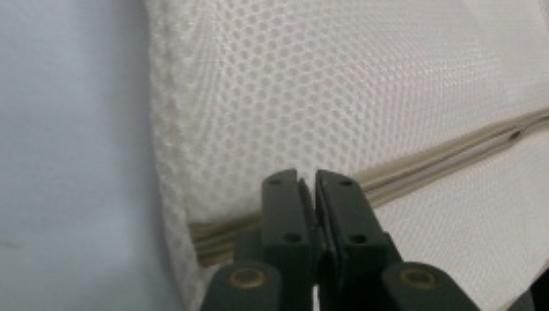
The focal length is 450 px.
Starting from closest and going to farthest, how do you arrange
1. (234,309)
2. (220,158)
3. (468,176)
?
(234,309) → (220,158) → (468,176)

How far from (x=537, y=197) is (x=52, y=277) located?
11.64 inches

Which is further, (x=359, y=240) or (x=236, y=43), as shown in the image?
(x=236, y=43)

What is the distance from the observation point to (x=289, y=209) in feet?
0.297

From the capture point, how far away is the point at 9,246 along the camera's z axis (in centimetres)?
10.4

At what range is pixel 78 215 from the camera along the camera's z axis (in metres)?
0.116

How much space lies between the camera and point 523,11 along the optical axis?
34.1 cm

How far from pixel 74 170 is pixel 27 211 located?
0.62 inches

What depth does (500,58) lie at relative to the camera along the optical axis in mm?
298

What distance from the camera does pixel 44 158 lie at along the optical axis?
0.113m

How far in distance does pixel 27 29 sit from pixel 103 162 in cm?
3.9

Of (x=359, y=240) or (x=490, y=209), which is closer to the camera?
(x=359, y=240)

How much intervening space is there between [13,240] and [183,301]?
4.5 centimetres

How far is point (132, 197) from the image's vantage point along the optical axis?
4.98 inches

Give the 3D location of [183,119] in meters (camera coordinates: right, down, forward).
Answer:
(-0.023, -0.009, 0.110)

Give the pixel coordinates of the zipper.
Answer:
[466, 144]

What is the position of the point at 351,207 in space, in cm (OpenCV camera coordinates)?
(1.5, 1.1, 9.0)

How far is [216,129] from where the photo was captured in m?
0.118
